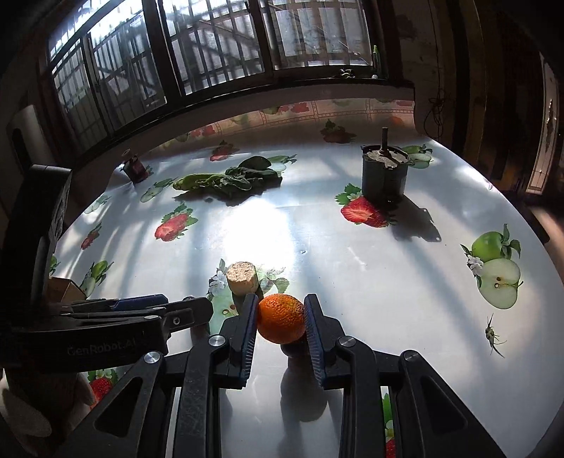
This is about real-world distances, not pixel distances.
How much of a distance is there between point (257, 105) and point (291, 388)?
3.814 ft

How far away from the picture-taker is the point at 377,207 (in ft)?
0.791

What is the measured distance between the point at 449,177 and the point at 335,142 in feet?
0.790

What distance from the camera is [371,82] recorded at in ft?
2.613

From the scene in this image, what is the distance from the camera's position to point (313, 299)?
114mm

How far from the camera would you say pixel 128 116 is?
1.109 metres

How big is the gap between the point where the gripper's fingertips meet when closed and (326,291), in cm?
6.1

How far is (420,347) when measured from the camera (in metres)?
0.121

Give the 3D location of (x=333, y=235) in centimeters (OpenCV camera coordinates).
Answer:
(5.8, -0.8, 22.1)

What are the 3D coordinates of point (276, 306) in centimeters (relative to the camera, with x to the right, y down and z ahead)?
(-0.1, 3.5, 11.7)

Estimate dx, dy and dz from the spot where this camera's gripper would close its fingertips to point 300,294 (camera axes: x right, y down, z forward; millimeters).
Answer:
(18, 7, 50)

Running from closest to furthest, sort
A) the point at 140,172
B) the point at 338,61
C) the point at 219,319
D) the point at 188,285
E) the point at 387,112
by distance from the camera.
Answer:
the point at 219,319, the point at 188,285, the point at 387,112, the point at 140,172, the point at 338,61

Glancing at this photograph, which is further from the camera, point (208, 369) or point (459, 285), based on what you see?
point (459, 285)

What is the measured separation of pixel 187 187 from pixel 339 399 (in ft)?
1.207

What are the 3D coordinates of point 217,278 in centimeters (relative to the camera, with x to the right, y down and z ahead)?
(-6.0, 3.5, 20.7)

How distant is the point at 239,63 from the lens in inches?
35.60

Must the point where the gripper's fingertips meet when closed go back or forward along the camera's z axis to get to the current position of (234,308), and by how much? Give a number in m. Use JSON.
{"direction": "forward", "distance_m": 0.051}

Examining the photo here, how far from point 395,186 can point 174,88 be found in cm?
141.7

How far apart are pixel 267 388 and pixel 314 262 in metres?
0.119

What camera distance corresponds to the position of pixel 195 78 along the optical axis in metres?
0.958

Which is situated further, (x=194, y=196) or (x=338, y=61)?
(x=338, y=61)

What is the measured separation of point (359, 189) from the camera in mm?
273

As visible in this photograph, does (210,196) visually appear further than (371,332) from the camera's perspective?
Yes

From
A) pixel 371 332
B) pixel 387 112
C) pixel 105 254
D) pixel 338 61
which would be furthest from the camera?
pixel 338 61

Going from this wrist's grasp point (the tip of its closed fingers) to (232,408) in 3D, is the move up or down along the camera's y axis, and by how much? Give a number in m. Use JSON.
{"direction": "down", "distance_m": 0.080}

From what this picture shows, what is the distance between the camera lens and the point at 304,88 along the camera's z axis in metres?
0.870

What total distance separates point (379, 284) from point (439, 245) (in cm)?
9.0
